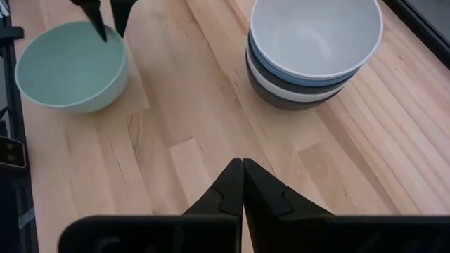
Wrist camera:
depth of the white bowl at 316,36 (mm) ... 323
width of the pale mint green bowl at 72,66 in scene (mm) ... 153
